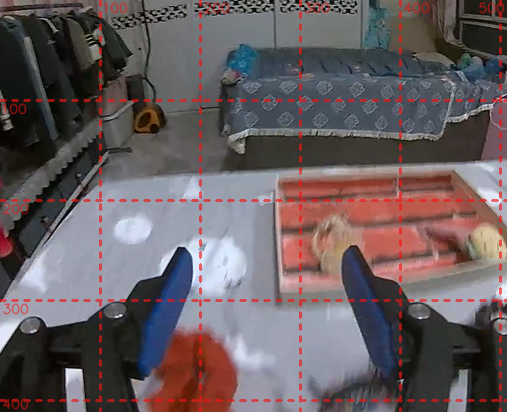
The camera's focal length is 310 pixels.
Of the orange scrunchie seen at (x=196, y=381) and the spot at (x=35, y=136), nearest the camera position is the orange scrunchie seen at (x=196, y=381).
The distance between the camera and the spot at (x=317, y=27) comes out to 9.7 feet.
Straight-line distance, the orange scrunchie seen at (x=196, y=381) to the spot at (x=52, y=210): 6.0 feet.
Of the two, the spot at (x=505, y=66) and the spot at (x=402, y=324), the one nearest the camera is the spot at (x=402, y=324).
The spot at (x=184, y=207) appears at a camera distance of 1.6 feet.
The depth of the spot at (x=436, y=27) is 8.8 feet.
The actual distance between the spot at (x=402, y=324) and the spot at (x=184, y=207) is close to 1.4 feet.
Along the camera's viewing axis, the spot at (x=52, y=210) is 5.3 feet out.
